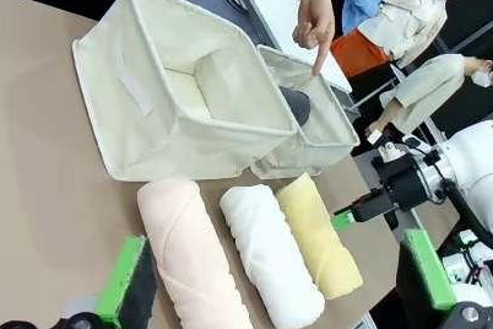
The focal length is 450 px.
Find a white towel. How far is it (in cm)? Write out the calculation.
Position in the image: (275, 267)
Endpoints: (237, 187), (304, 326)
Size in pixels = √((304 − 237)² + (326 − 187)²) = 154 px
Real size ≈ 21.2 cm
Depth = focal length × real size ÷ size in pixels = 450 × 21.2 ÷ 154 = 61.9 cm
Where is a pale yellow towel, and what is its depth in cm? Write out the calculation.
Position in the image: (332, 267)
Endpoints: (291, 185), (345, 293)
Size in pixels = √((345 − 291)² + (293 − 185)²) = 121 px
Real size ≈ 20.4 cm
Depth = focal length × real size ÷ size in pixels = 450 × 20.4 ÷ 121 = 75.9 cm
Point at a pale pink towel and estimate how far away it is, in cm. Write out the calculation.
Position in the image: (188, 249)
Endpoints: (164, 282), (226, 257)
Size in pixels = √((226 − 164)² + (282 − 257)²) = 67 px
Real size ≈ 7.4 cm
Depth = focal length × real size ÷ size in pixels = 450 × 7.4 ÷ 67 = 49.7 cm
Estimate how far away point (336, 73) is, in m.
1.76
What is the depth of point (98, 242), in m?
0.44
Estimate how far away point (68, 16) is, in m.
0.60
